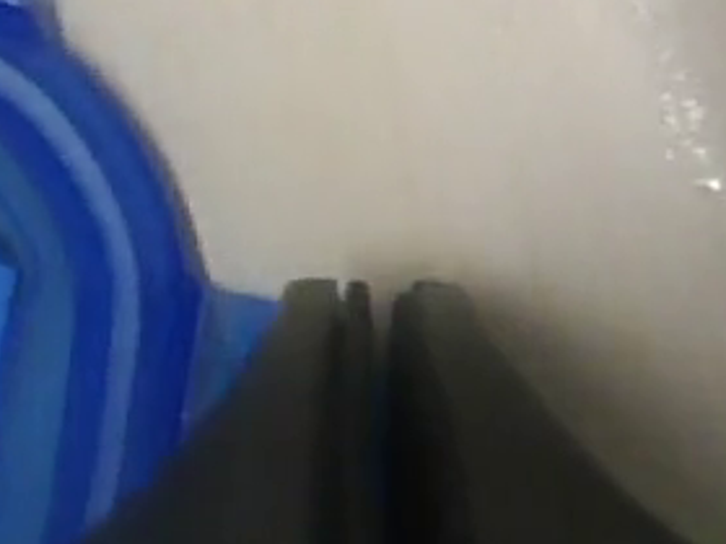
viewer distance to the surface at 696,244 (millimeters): 111
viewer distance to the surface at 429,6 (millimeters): 116
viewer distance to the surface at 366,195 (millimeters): 123
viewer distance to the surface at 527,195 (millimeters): 117
